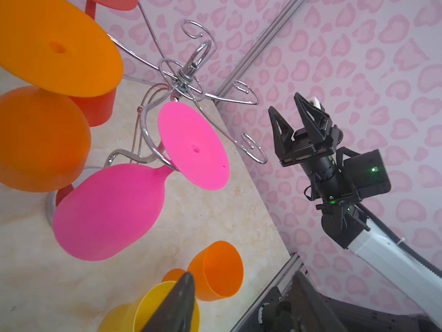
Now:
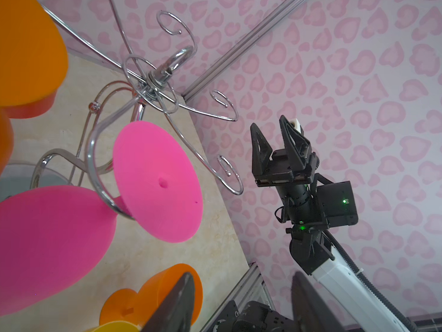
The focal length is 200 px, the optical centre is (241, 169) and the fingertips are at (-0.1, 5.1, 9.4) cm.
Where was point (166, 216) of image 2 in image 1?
[202, 173]
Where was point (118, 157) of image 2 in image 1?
[160, 128]
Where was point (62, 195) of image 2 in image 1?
[122, 171]
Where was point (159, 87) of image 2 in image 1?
[188, 80]
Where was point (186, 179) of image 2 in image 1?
[216, 149]
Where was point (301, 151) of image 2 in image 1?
[320, 124]
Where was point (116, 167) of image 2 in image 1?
[159, 136]
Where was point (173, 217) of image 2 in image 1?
[208, 174]
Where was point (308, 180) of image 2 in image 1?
[330, 151]
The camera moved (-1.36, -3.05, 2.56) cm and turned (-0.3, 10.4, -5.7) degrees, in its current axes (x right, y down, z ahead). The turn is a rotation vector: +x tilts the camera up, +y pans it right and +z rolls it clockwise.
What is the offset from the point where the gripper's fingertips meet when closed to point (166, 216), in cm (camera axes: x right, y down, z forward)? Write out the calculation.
In image 1: (202, 173)
Lens distortion: small
With the camera's turn undone = (202, 173) rotated by (0.3, -10.4, 5.7) degrees = (162, 166)
Disparity in y = 166 - 216 = -50 px
Pixels from centre = 166 - 169 = -3 px
Depth = (focal length * move down - pixels from centre * move ahead) / disparity = (200 * (-3.05) - (-3) * 2.56) / (-50) = (-610 - (-7.68)) / (-50) = -602.32 / (-50) = 12.0 cm
Right of the camera = (x - centre x) * depth / focal length = (166 - 241) * 12.0 / 200 = -4.5 cm
Down from the camera = (y - centre y) * depth / focal length = (216 - 169) * 12.0 / 200 = 2.8 cm
Offset = (right, down, depth) - fingertips = (-4.5, 2.8, 12.0) - (-0.1, 5.1, 9.4) = (-4.4, -2.3, 2.6) cm
If I closed now, would that point be between the fingertips? no
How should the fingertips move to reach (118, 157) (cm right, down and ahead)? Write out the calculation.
In image 1: (160, 128)
Lens distortion: small, but non-square pixels can throw off triangulation
Depth by eye ≈ 10.1 cm
Right of the camera = (x - centre x) * depth / focal length = (118 - 241) * 10.1 / 200 = -6.2 cm
Down from the camera = (y - centre y) * depth / focal length = (157 - 169) * 10.1 / 200 = -0.6 cm
Offset = (right, down, depth) - fingertips = (-6.2, -0.6, 10.1) - (-0.1, 5.1, 9.4) = (-6.1, -5.7, 0.7) cm
If I closed now, would that point be between the fingertips? no
